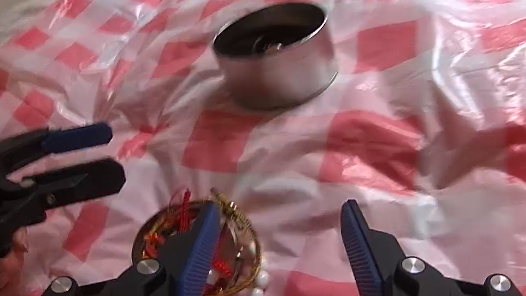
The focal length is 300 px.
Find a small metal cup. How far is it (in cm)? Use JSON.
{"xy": [277, 56], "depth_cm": 20.6}
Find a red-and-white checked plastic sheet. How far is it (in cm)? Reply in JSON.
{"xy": [493, 118], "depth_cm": 14.3}
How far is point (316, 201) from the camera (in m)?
0.17
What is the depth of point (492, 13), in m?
0.21
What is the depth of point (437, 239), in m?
0.13
